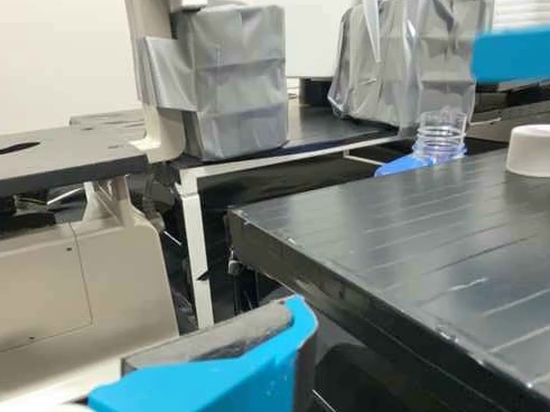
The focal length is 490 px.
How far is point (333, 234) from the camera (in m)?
0.24
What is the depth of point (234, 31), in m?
0.37
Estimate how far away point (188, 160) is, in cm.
40.3
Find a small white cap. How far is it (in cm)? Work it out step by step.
Location: (541, 150)
Opposite edges: (544, 124), (544, 177)
Size in pixels = 177 − 124 = 53 px
Actual size ≈ 3.3 cm
Distance = focal length × actual size ÷ size in pixels = 490 × 3.3 ÷ 53 = 30.5 cm
